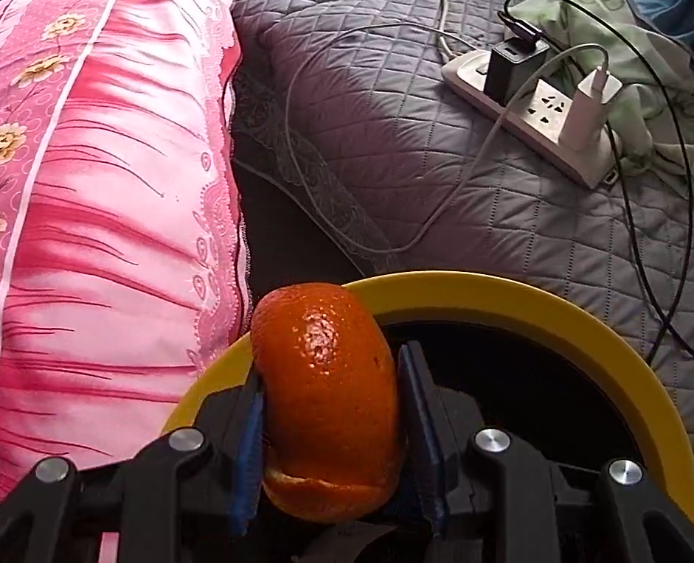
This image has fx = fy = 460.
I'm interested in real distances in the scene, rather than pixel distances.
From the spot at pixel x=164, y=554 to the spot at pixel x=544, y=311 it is 7.9 inches.
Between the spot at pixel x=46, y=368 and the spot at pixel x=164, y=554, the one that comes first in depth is the spot at pixel x=164, y=554.
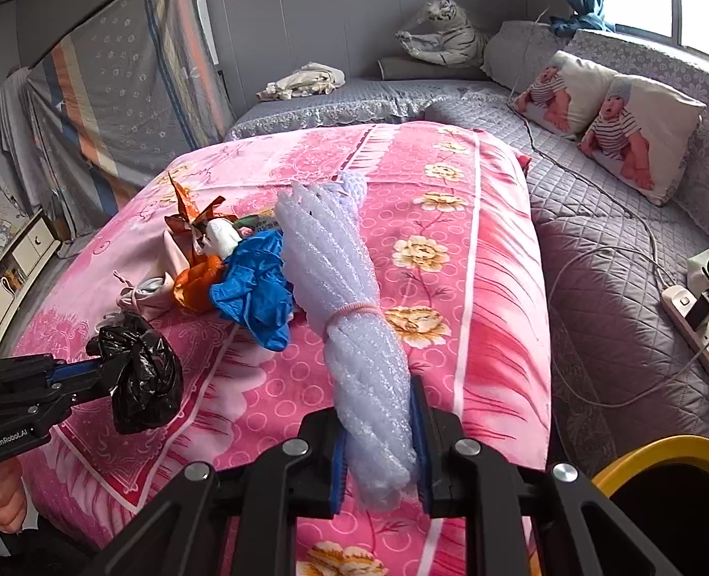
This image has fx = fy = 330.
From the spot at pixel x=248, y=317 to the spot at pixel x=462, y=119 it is 41.5 inches.
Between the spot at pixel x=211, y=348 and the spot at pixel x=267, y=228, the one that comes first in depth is the spot at pixel x=211, y=348.
